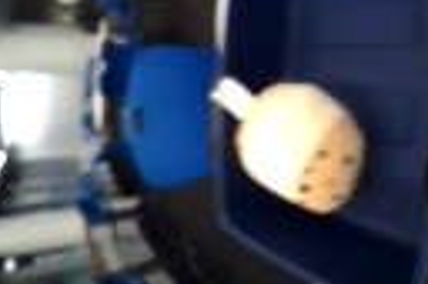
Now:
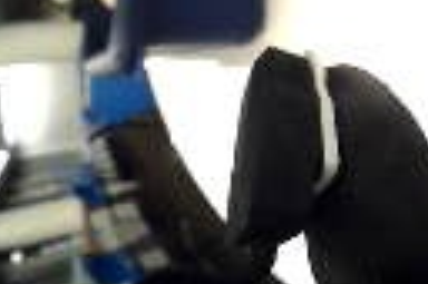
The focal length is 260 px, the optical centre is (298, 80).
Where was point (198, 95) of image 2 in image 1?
hidden
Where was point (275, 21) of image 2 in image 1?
out of view
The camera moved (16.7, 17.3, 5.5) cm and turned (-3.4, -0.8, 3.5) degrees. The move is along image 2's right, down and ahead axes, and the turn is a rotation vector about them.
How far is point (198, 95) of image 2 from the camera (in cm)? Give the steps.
Same point in image 1: hidden, so can't triangulate
Estimated depth ≈ 24.7 cm
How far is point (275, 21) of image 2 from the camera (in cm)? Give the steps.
Same point in image 1: out of view, so can't triangulate
Estimated depth ≈ 17.1 cm
